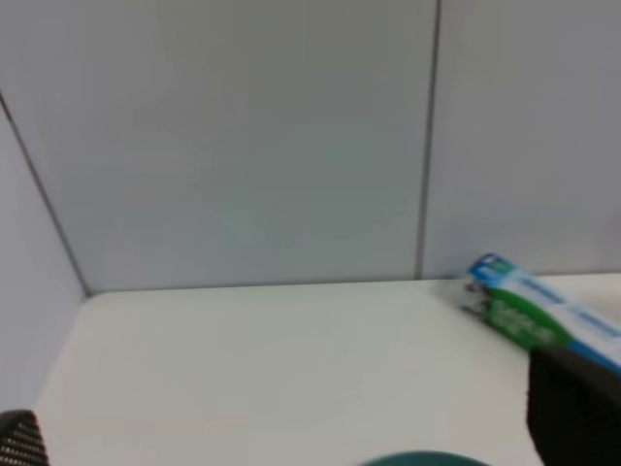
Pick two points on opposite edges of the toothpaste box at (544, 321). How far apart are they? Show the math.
Real span ≈ 6.4 cm
Edges: (528, 349), (561, 295)
Span in pixels = √((561 - 528)² + (349 - 295)²) = 63 px
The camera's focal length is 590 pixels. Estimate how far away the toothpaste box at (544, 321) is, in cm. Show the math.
Distance from the camera = focal length × real span / span in pixels = 590 × 6.4 / 63 = 59.9 cm
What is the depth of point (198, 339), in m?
0.64
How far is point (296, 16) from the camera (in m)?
0.50
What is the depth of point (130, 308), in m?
0.69
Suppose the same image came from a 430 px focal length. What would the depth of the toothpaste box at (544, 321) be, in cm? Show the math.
Distance from the camera = focal length × real span / span in pixels = 430 × 6.4 / 63 = 43.7 cm
